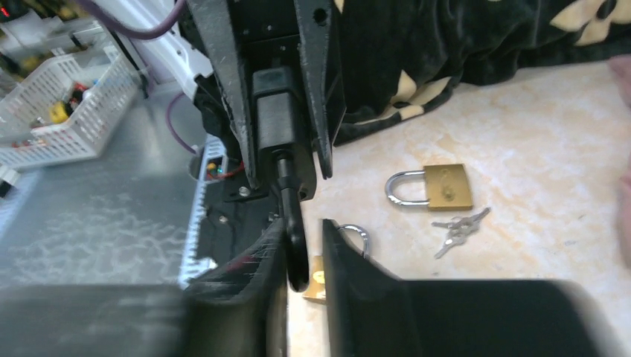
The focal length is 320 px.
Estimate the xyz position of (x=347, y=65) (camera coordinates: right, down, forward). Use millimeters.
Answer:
(47, -168, 469)

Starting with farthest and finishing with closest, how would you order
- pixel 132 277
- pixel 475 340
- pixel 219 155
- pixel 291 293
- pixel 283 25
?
pixel 219 155, pixel 132 277, pixel 291 293, pixel 283 25, pixel 475 340

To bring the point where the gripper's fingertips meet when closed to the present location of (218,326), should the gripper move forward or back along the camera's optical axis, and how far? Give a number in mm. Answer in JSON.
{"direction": "back", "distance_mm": 110}

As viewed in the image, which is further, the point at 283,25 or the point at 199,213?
the point at 199,213

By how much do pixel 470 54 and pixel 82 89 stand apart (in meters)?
0.799

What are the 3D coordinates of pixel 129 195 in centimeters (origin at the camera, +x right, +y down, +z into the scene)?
(-30.1, 2.3, 51.6)

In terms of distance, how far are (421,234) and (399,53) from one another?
25.9 cm

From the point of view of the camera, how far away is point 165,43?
39.3 centimetres

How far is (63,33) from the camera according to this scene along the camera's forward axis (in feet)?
3.456

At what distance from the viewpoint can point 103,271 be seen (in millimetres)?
427

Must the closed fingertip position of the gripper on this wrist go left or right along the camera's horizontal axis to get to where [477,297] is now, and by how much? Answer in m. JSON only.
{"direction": "right", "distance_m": 0.021}

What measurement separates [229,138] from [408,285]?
45.7 cm

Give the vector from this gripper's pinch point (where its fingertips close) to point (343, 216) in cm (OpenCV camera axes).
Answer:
(4.0, 2.6, 26.6)

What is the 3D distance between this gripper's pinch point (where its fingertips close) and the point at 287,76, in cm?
7.3

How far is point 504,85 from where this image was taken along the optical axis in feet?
1.676

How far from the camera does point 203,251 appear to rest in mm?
418

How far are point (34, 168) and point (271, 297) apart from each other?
0.771 metres

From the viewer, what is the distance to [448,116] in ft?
1.615

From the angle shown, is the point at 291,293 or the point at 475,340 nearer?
the point at 475,340

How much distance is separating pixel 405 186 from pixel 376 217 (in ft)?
0.201

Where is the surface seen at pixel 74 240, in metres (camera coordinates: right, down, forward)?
(-0.360, 0.089, 0.474)

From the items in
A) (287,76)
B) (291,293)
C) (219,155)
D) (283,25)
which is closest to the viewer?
(287,76)

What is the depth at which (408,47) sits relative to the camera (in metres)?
0.456

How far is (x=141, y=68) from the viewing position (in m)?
0.705

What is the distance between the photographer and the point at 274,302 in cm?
7.0

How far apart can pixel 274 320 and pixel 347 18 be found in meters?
0.471

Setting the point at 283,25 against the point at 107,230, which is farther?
the point at 107,230
